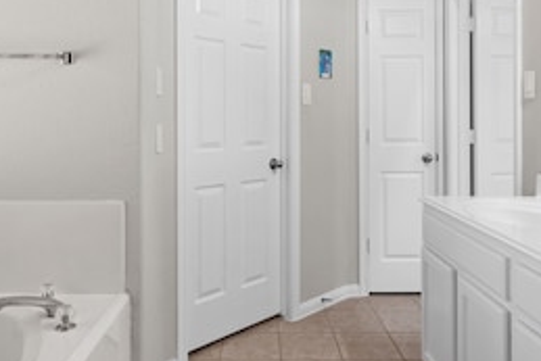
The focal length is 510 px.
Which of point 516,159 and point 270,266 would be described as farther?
point 270,266

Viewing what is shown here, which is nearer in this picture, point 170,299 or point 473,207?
point 473,207

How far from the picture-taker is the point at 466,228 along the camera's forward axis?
1728mm

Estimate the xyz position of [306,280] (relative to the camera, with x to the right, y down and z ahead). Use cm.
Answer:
(20, 56, 303)

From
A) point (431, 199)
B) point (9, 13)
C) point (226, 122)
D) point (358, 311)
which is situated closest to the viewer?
point (9, 13)

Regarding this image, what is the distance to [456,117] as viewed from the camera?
10.1ft

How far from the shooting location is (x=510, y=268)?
147 centimetres

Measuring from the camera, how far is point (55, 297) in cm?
177

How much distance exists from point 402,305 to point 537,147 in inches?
53.4

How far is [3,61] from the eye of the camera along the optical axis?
5.84 feet

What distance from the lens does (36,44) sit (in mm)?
1777

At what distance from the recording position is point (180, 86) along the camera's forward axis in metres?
2.24

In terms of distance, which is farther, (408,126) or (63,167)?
(408,126)

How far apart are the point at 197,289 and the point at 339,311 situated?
3.15 ft

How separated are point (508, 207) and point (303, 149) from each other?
1.23 meters

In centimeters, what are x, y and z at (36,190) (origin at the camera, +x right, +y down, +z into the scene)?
(-86, 3, 184)

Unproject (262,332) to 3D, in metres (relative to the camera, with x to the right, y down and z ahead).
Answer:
(-0.05, 0.79, 2.79)

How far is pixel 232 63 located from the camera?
100 inches

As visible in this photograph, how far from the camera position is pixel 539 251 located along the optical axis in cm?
133

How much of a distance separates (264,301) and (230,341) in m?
0.31

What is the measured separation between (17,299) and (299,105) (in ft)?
5.73

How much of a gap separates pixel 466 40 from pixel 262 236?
5.65ft

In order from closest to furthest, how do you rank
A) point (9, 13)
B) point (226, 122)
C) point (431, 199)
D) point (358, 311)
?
point (9, 13) → point (431, 199) → point (226, 122) → point (358, 311)
